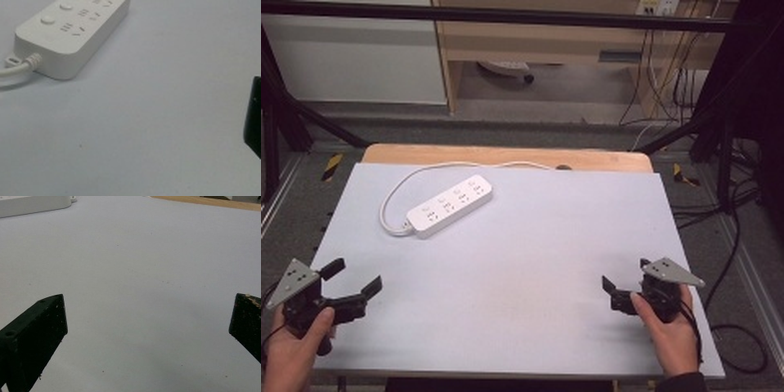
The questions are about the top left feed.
In this image, the depth of the power strip at 76,26 is roughly 29.5 centimetres.
The camera is separated from the point at 65,11 by 31.5 centimetres.
In terms of distance to the camera, between the point at 155,151 and the point at 64,4 the larger belongs to the point at 64,4.
From where the picture was taken, the point at 134,165 is about 22.5 centimetres away.
The camera is separated from the point at 119,88 by 28.7 centimetres.
The range from the camera to the point at 173,97 is 29.8 centimetres.
The real-world distance between the point at 119,88 and the power strip at 76,26 is approximately 7.8 centimetres.
